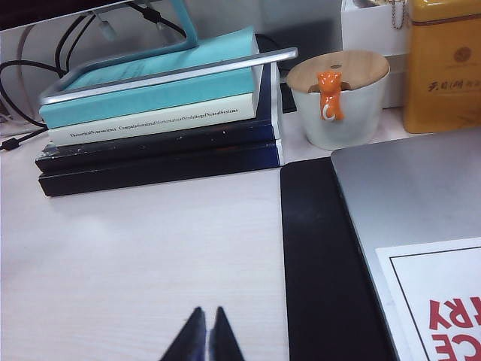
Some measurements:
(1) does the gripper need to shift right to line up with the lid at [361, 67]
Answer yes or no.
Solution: Yes.
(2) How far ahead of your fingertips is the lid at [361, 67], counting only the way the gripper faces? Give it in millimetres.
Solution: About 302 millimetres.
